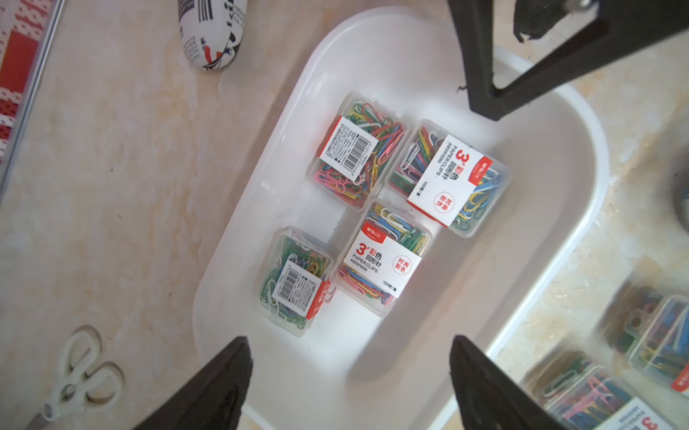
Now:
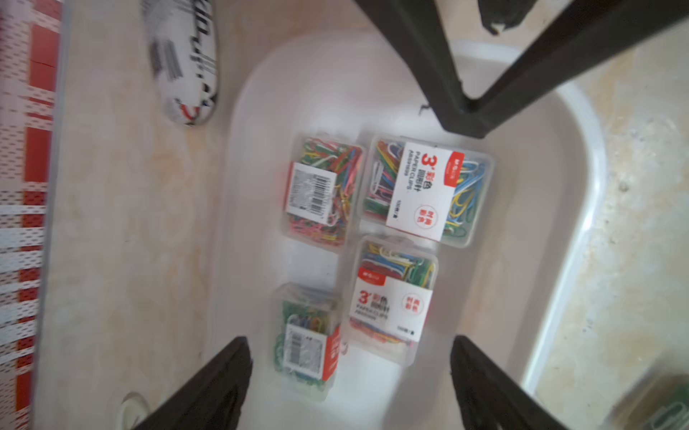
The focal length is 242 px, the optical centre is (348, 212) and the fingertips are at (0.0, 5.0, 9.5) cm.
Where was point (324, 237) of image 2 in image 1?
[346, 193]
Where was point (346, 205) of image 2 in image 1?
[375, 171]
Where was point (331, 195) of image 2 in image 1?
[366, 158]
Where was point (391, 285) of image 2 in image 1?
[388, 244]
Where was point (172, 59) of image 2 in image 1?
[205, 1]
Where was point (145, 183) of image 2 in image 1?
[143, 117]
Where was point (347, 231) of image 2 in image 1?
[369, 195]
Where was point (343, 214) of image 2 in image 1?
[370, 178]
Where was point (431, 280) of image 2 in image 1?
[423, 250]
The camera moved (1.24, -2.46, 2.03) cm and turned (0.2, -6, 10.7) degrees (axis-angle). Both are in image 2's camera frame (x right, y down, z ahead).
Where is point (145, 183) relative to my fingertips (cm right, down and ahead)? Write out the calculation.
Same point in image 1: (143, 117)
Lens distortion: small
Corrected for the turn = (143, 117) rotated by (-0.2, 6, -10.7) degrees = (171, 160)
Disparity in x = 171 − 145 = 26 px
Pixels from centre = 171 − 348 = -177 px
Depth = (focal length × move right − pixels from centre × move ahead) ÷ disparity = (242 × 1.24 − (-177) × 2.03) ÷ 26 = (300.08 − (-359.31)) ÷ 26 = 659.39 ÷ 26 = 25.4 cm
Right of the camera ≈ -21.4 cm
Down from the camera ≈ -2.8 cm
Offset = (right, down, depth) − fingertips = (-21.4, -2.8, 25.4) − (0.0, 5.0, 9.5) = (-21.4, -7.8, 15.9) cm
Is that point where the fingertips would close? no
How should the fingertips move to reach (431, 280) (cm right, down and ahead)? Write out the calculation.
Same point in image 1: (423, 250)
Lens distortion: small
Corrected for the turn = (423, 250) rotated by (-0.2, 6, -10.7) degrees = (458, 235)
Disparity in y = 235 − 280 = -45 px
Pixels from centre = 235 − 212 = 23 px
Depth = (focal length × move down − pixels from centre × move ahead) ÷ disparity = (242 × (-2.46) − 23 × 2.03) ÷ (-45) = (-595.32 − 46.69) ÷ (-45) = -642.01 ÷ (-45) = 14.3 cm
Right of the camera ≈ 4.9 cm
Down from the camera ≈ 3.8 cm
Offset = (right, down, depth) − fingertips = (4.9, 3.8, 14.3) − (0.0, 5.0, 9.5) = (4.9, -1.2, 4.8) cm
Is that point where the fingertips would close? no
